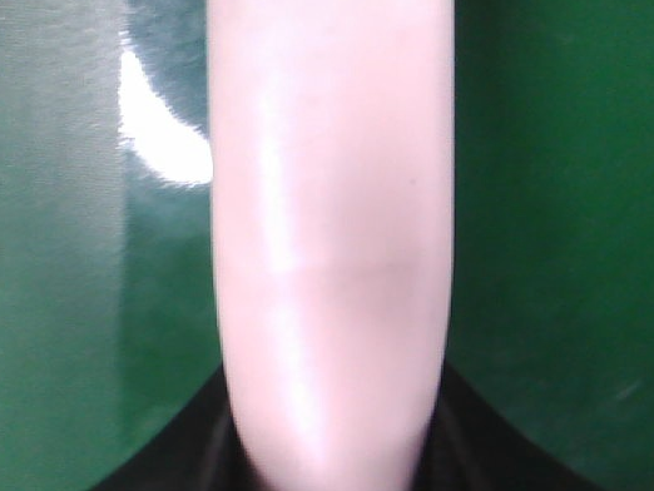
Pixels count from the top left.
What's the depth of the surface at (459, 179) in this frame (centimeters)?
20.6 centimeters or so.
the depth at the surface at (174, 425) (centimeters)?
It's 8.8 centimeters away.
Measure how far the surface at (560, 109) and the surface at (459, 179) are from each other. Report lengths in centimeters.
Roughly 3.9 centimeters.
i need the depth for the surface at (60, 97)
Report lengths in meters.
Approximately 0.206 meters.
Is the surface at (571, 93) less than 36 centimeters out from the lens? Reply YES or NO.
YES
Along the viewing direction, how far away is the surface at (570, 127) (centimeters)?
The depth is 20.1 centimeters.
